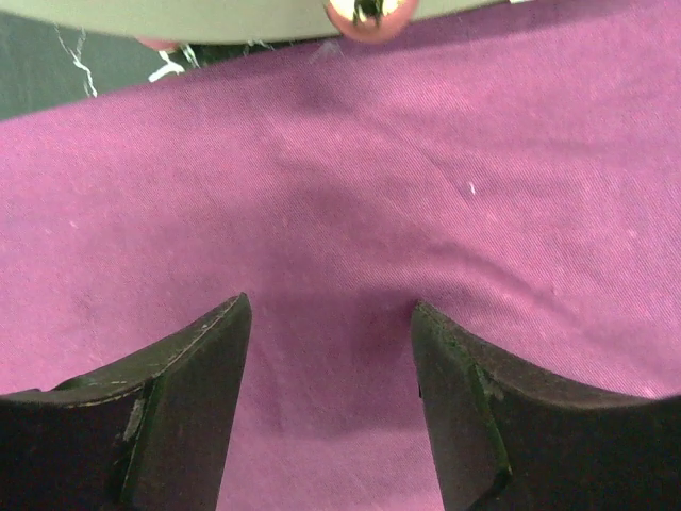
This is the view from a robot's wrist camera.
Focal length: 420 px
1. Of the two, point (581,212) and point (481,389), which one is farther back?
Out of point (581,212) and point (481,389), the one further from the camera is point (581,212).
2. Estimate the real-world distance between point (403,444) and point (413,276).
The distance separating point (403,444) and point (413,276) is roughly 0.06m.
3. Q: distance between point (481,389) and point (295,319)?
In the real scene, point (481,389) and point (295,319) are separated by 0.09m, point to point.
